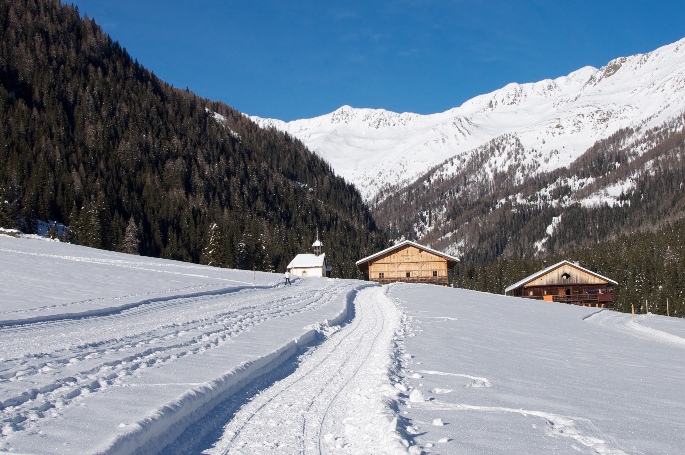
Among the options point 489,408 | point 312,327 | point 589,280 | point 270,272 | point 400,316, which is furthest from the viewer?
point 270,272

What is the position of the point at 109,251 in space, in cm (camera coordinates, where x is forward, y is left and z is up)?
(5937, 2350, -229)

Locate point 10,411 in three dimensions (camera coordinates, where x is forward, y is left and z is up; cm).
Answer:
(668, 365, -203)

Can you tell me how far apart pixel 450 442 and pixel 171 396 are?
3676 millimetres

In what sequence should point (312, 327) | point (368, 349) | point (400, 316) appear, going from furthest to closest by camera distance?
point (400, 316), point (312, 327), point (368, 349)

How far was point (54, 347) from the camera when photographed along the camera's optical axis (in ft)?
38.3

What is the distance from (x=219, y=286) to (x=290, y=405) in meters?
24.5

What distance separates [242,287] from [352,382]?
24117 mm

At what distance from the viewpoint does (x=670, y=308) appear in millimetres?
74088

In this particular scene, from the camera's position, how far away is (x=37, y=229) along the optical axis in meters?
75.4

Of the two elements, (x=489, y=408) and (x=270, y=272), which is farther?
(x=270, y=272)

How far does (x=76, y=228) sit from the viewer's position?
243 feet

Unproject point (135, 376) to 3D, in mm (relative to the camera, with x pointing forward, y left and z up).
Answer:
(8861, 3075, -2240)

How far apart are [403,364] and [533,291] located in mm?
50424

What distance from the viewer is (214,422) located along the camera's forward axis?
23.5 feet

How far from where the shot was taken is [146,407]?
22.7 feet

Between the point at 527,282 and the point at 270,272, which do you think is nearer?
the point at 527,282

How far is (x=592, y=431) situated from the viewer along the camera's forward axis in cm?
633

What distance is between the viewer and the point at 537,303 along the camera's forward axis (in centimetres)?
3540

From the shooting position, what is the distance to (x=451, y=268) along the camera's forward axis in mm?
63081

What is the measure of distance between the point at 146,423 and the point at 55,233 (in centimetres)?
7223

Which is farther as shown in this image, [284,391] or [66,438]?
[284,391]

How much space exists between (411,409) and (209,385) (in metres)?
2.88
